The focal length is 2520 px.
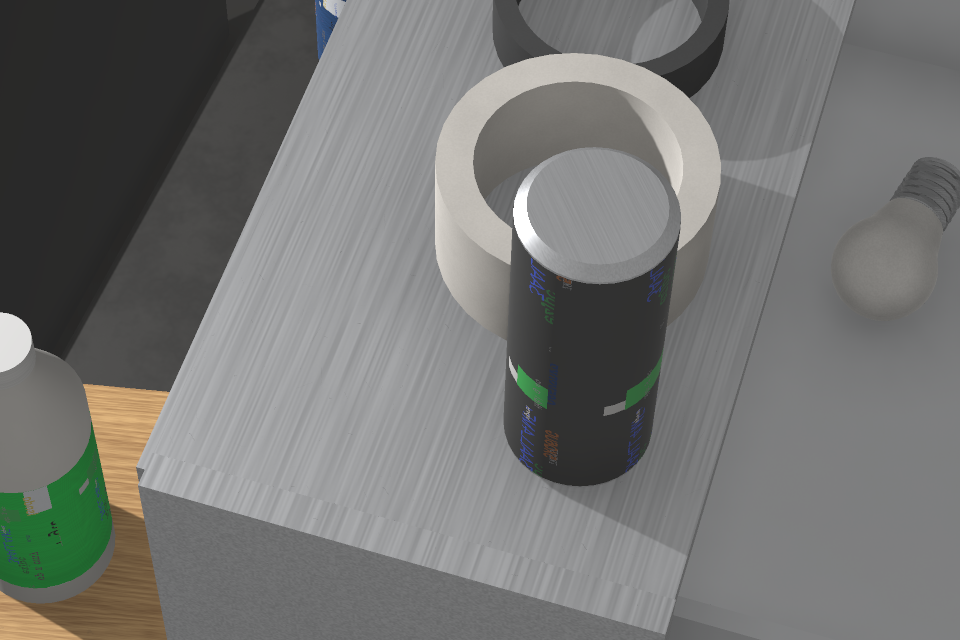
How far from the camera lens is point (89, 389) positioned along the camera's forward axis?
4.014 ft

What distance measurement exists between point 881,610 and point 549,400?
19.0cm

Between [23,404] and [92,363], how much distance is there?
0.185 m

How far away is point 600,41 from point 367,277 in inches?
5.78

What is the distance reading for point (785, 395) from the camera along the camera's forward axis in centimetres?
100.8

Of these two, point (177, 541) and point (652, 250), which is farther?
point (177, 541)

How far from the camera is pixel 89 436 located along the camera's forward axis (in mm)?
1090

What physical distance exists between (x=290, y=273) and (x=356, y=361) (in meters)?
0.047

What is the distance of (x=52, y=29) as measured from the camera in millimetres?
1915

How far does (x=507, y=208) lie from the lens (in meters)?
0.957

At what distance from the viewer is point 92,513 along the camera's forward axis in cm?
112.4

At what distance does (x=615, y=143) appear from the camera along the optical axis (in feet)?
3.131

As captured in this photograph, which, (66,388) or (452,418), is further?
(66,388)

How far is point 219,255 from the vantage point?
4.169ft

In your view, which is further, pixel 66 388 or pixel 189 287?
pixel 189 287

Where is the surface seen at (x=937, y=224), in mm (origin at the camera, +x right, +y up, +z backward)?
(185, 39, -1019)

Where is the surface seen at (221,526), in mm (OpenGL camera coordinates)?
(-92, -73, -892)

